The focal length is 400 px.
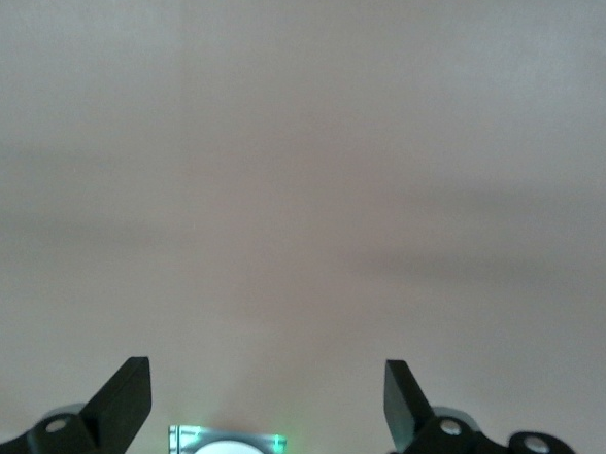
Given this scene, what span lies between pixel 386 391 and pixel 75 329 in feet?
1.95

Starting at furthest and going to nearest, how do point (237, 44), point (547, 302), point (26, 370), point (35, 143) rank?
point (26, 370)
point (547, 302)
point (35, 143)
point (237, 44)

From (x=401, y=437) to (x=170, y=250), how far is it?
0.47 m

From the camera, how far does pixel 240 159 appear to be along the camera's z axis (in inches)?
19.83

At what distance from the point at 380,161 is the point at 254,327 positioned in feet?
0.98

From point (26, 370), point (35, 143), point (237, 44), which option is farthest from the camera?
point (26, 370)

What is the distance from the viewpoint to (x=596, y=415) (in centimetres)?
63.5

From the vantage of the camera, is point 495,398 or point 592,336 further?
point 495,398

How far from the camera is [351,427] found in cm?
65.2

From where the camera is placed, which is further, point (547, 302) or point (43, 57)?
point (547, 302)

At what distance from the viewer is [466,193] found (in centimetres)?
51.5

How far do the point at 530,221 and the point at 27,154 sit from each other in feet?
2.17

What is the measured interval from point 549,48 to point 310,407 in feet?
1.94

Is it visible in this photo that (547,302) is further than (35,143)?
Yes

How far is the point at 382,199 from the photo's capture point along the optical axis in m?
0.52

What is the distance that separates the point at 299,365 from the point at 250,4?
496mm

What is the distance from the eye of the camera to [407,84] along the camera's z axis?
47.1 centimetres

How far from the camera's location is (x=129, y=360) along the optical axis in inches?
5.69

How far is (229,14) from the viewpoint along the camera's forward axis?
1.468 ft

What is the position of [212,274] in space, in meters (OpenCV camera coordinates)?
(-0.127, 0.067, 0.559)

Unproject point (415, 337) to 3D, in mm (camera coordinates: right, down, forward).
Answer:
(166, 163, 590)

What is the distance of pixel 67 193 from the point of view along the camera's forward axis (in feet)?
1.71

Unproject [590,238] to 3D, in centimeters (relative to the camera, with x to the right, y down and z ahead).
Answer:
(38.5, 1.5, 53.4)
